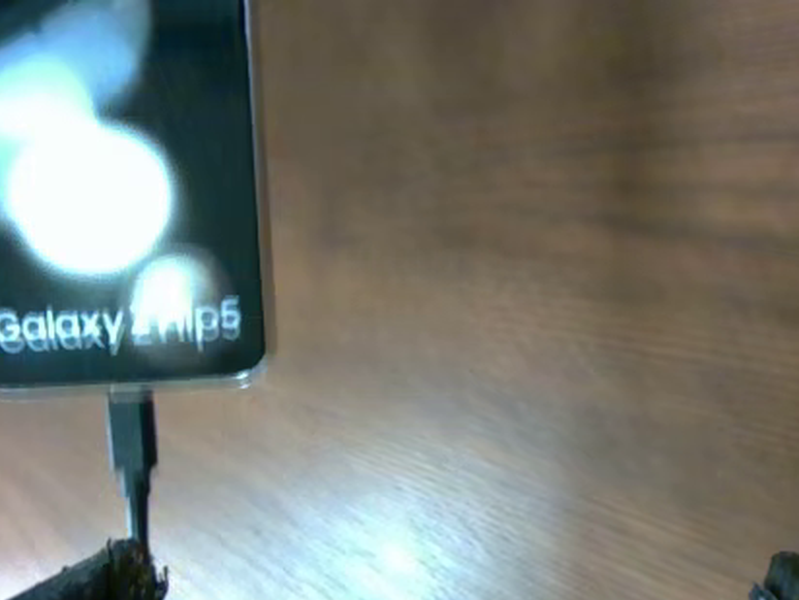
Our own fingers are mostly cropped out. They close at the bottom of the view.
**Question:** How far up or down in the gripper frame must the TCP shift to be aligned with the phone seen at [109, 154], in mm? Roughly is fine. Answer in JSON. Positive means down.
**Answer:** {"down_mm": -52}

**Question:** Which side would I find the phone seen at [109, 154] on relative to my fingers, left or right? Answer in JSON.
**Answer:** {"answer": "left"}

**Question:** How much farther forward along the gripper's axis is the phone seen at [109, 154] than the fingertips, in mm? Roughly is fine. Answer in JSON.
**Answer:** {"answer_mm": 73}

